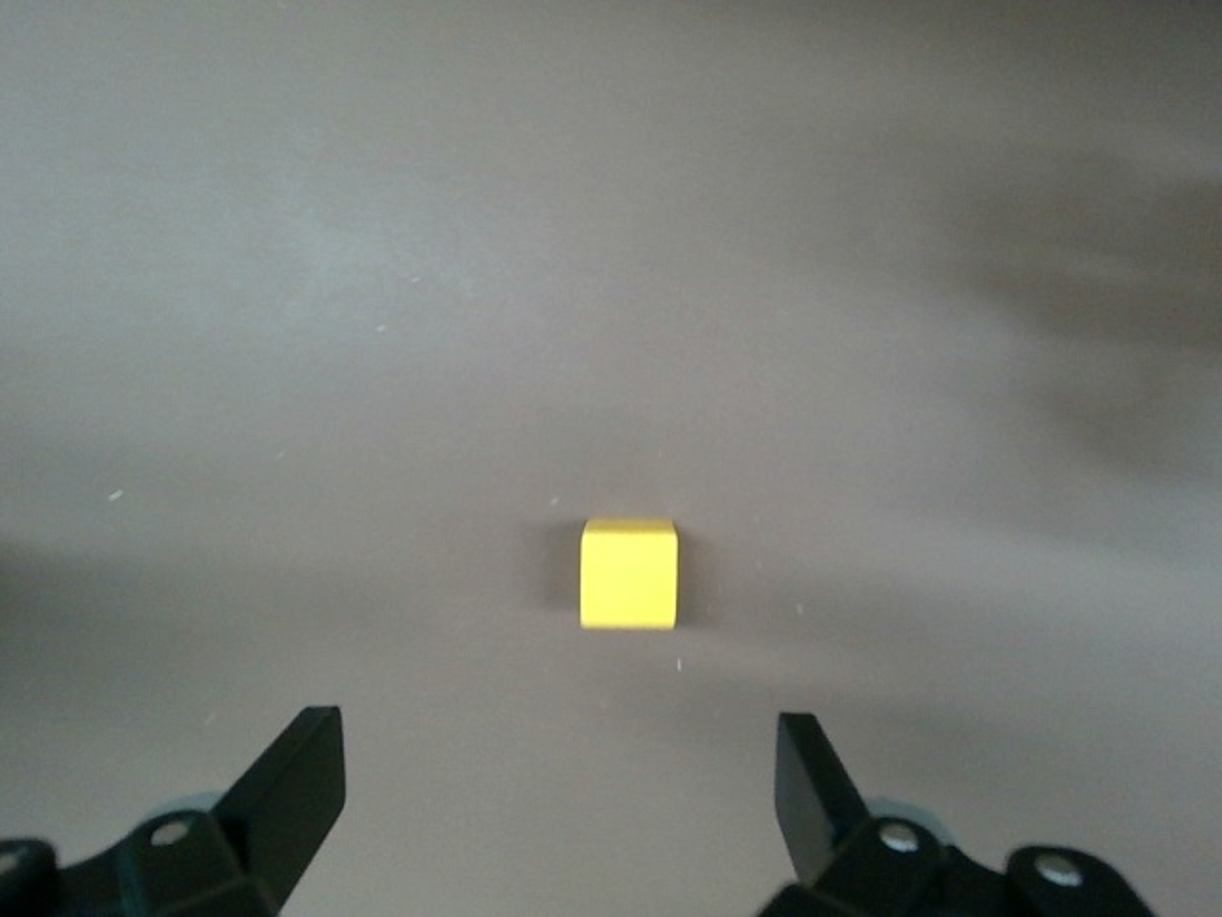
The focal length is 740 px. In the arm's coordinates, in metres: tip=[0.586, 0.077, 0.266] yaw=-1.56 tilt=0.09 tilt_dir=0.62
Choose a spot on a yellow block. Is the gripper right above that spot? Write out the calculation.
Yellow block: at (631, 572)
Going straight down, the gripper lands at: (612, 557)
Offset right in the picture ≈ 0.010 m
Offset up in the picture ≈ -0.007 m
Picture right, in the arm's axes = (cos(yaw), sin(yaw)) = (cos(-1.56), sin(-1.56)) = (0.011, -1.000)
Picture up, in the arm's axes = (-sin(yaw), cos(yaw)) = (1.000, 0.011)
Move = offset right × picture right + offset up × picture up = 0.010 × (0.011, -1.000) + (-0.007) × (1.000, 0.011) = (-0.007, -0.010) m
New position = tip + move = (0.586, 0.077) + (-0.007, -0.010) = (0.579, 0.067) m
Distance to move = √((-0.007)² + (-0.010)²) = 0.012 m
Lined up (within 0.02 m)? 0.012 < 0.02, so yes
